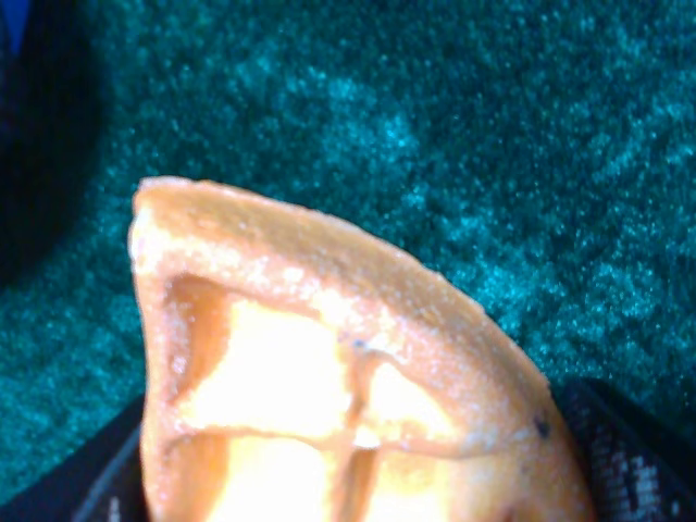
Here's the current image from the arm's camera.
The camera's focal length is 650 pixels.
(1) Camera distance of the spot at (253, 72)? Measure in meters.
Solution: About 0.109 m.
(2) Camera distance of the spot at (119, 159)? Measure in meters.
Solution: About 0.113 m.
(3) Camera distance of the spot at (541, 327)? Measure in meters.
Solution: About 0.121 m.
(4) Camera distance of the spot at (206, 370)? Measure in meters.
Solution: About 0.086 m.
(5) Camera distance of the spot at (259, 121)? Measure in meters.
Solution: About 0.111 m.
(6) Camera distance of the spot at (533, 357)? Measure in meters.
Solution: About 0.123 m.
